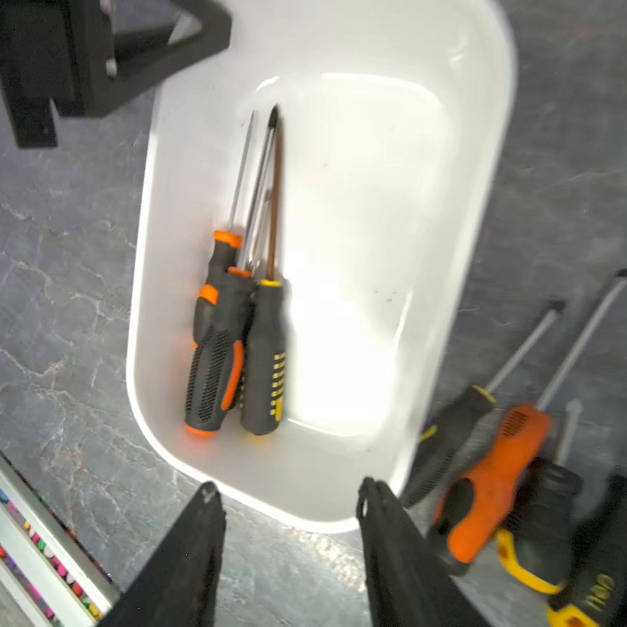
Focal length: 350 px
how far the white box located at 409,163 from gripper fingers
18.2 cm
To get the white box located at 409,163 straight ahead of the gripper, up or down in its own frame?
up
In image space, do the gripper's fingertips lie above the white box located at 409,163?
no
